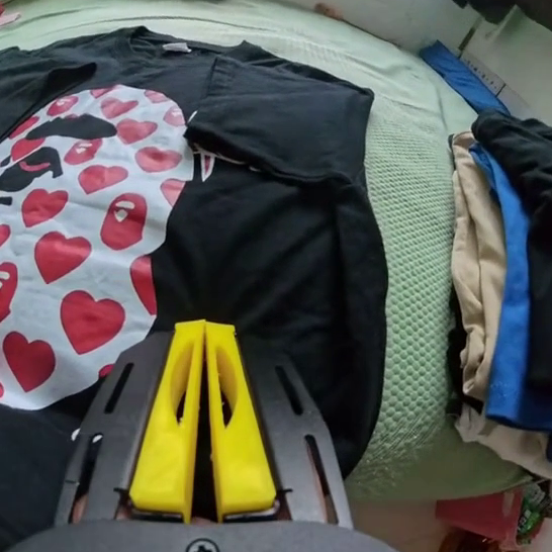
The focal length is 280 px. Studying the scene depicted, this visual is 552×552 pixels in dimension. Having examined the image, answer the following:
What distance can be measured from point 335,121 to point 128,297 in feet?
0.868

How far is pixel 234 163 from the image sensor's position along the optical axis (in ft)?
0.750

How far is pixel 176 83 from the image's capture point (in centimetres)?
27.9

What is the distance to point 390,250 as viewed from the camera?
229 mm

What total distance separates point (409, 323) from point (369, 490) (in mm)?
131

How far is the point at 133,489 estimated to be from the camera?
4.6cm

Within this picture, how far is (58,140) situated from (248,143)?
175mm

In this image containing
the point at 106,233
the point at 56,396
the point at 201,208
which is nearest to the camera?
the point at 56,396

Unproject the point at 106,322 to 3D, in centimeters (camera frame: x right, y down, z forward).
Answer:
(-9.4, 2.3, 13.7)

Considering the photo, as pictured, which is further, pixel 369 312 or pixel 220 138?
pixel 220 138

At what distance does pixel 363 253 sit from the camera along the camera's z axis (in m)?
0.182

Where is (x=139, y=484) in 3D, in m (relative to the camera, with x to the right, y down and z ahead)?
(-0.030, 0.047, 0.047)

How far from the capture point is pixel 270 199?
21.1 centimetres

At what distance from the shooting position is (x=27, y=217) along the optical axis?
0.493 ft

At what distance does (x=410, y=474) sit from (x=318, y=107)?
0.358 meters

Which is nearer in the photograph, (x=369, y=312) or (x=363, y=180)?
(x=369, y=312)

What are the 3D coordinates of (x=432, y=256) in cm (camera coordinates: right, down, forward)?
(14.5, -2.3, 24.9)

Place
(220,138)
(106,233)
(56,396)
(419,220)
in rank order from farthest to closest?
(419,220)
(220,138)
(106,233)
(56,396)

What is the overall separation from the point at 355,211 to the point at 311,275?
5.8 cm

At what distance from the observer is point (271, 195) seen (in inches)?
8.39

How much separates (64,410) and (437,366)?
0.259 metres

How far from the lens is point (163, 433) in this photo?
6.2 cm

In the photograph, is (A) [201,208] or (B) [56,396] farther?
(A) [201,208]
